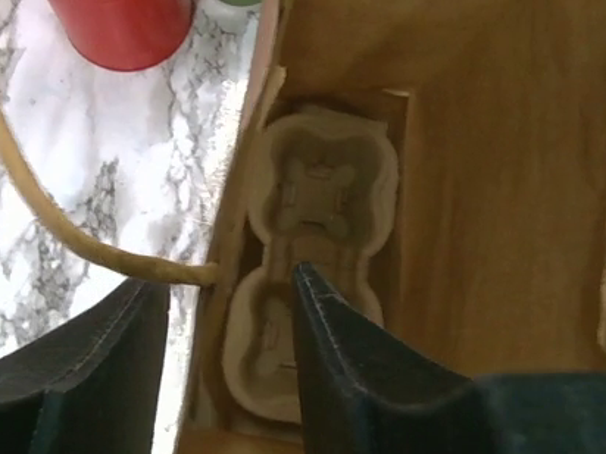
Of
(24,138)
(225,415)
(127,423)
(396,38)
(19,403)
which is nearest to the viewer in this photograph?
(19,403)

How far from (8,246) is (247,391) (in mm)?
211

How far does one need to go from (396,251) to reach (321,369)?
33.0 cm

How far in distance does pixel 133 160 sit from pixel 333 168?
15.6 cm

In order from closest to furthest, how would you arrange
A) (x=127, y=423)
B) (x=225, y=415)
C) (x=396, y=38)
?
(x=127, y=423)
(x=396, y=38)
(x=225, y=415)

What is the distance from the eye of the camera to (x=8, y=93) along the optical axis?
43.5 cm

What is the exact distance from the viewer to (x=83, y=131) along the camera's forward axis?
43.9 centimetres

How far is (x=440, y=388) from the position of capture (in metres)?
0.075

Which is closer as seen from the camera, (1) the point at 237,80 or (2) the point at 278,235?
(2) the point at 278,235

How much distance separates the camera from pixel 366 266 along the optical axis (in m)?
0.411

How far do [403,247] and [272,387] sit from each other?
13.2 centimetres

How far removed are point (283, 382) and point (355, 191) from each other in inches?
5.70

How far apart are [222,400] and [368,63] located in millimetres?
246

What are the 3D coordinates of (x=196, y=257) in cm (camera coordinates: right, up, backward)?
(-8.2, -2.3, -43.6)

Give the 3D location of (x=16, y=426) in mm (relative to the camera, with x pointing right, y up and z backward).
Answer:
(-27, -19, -54)

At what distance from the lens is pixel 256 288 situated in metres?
0.403

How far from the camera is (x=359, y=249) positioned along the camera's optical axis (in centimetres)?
41.2

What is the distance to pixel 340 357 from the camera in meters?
0.088

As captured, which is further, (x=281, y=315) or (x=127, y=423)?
(x=281, y=315)

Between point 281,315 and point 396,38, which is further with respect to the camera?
point 281,315

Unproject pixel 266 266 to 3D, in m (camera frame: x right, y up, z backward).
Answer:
(-0.026, -0.028, -0.405)

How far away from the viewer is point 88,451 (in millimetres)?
76

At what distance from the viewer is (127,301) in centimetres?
11.1
